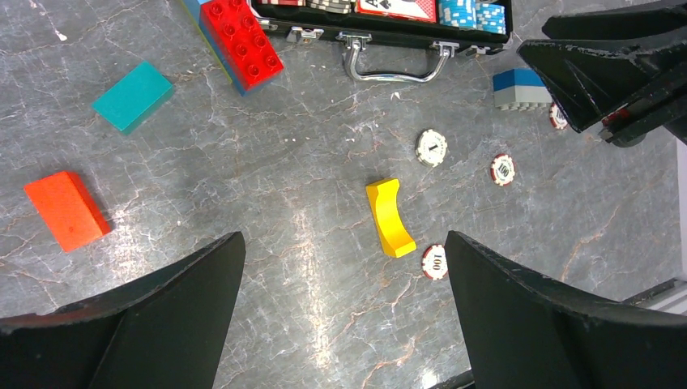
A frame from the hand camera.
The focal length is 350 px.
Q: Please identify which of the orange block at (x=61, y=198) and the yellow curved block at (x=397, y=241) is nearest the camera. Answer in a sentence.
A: Checking the orange block at (x=61, y=198) against the yellow curved block at (x=397, y=241), the one with less depth is the orange block.
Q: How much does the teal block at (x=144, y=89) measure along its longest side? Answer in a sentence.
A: The estimated length of the teal block at (x=144, y=89) is 2.0 inches.
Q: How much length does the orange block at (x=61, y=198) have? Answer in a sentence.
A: The real-world length of the orange block at (x=61, y=198) comes to approximately 2.0 inches.
